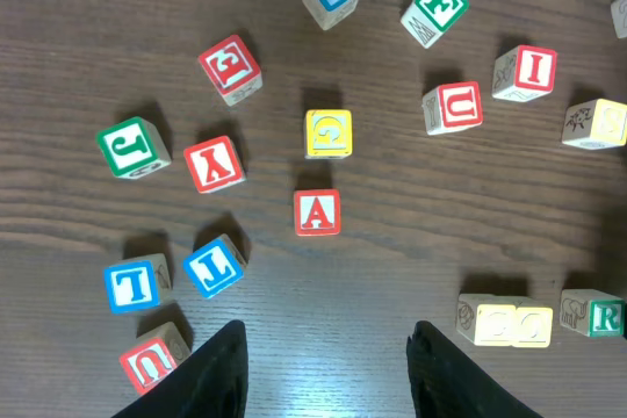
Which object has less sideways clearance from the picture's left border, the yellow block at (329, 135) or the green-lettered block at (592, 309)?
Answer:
the yellow block
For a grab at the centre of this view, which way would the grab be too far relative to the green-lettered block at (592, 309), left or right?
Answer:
left
